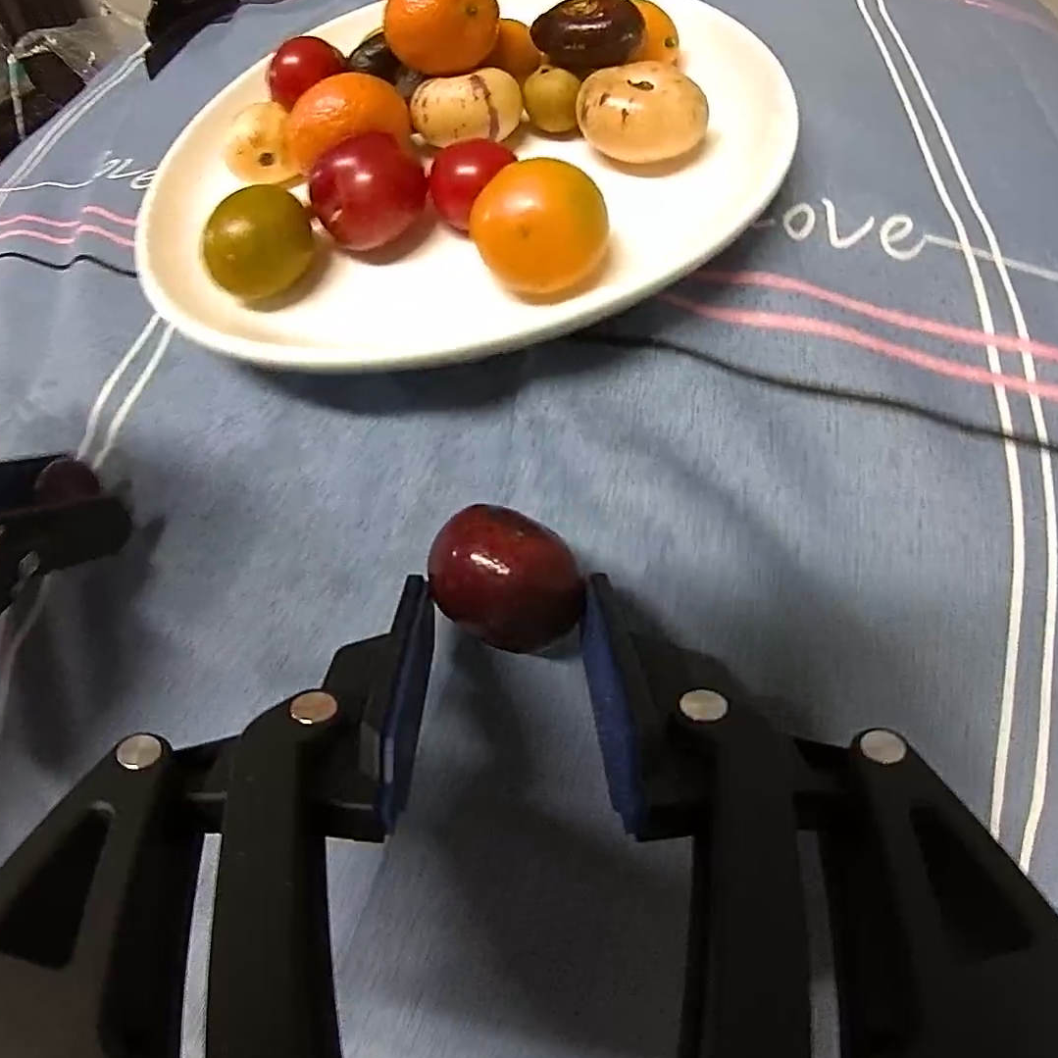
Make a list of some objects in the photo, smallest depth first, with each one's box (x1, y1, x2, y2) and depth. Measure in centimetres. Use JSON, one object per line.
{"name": "orange fruit", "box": [469, 158, 609, 296], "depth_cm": 15.0}
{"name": "green tomato", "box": [201, 185, 317, 301], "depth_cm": 16.7}
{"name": "red cherry tomato", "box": [309, 131, 427, 251], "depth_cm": 16.8}
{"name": "red cherry tomato", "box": [428, 138, 517, 231], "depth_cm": 17.0}
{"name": "orange fruit", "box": [284, 73, 412, 173], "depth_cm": 18.0}
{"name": "red cherry tomato", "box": [268, 36, 347, 110], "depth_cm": 19.0}
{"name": "green tomato", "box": [523, 65, 581, 135], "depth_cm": 19.1}
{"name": "dark brown fruit", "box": [347, 30, 426, 100], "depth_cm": 20.0}
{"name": "orange fruit", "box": [482, 19, 543, 83], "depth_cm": 20.2}

